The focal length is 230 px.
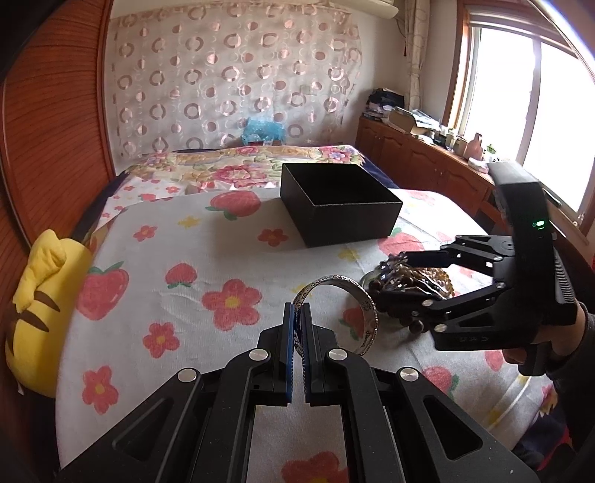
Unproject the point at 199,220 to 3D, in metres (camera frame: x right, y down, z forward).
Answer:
(-0.131, -0.043, 0.287)

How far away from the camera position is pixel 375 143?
1886mm

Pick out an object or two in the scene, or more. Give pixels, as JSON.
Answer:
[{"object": "bangle", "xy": [345, 308]}, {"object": "black box", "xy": [340, 202]}]

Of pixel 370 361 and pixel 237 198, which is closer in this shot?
pixel 370 361

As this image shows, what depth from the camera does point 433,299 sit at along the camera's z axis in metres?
0.145

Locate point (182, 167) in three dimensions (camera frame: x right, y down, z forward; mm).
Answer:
(-616, -460, 1063)

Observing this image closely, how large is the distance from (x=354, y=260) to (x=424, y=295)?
11.4 cm

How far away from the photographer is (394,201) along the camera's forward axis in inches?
10.87

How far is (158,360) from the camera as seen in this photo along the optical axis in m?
0.145

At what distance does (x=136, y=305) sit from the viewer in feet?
0.585

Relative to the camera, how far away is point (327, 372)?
2.83 inches

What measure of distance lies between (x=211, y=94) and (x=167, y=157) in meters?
0.872

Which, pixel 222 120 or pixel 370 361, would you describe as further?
pixel 222 120

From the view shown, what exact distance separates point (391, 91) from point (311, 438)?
245.2 cm

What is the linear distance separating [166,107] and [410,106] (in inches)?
85.93

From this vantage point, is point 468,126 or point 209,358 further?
point 468,126

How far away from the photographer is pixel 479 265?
0.159 m

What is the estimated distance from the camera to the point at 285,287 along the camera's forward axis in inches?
8.67
